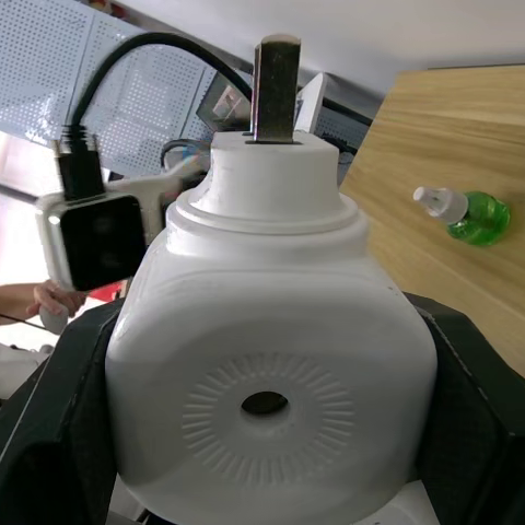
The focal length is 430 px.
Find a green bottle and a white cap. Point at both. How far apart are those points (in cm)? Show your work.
Green bottle: at (476, 218), depth ≈ 36.1 cm
White cap: at (447, 205), depth ≈ 36.2 cm
Difference in the image plane ≈ 2.6 cm
Depth difference = 36.2 - 36.1 = 0.1 cm
Total distance = √(difference in the image plane² + depth difference²) = √(2.6² + 0.1²) = 2.6 cm
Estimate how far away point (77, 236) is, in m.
0.195
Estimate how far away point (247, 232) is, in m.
0.069
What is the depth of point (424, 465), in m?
0.076
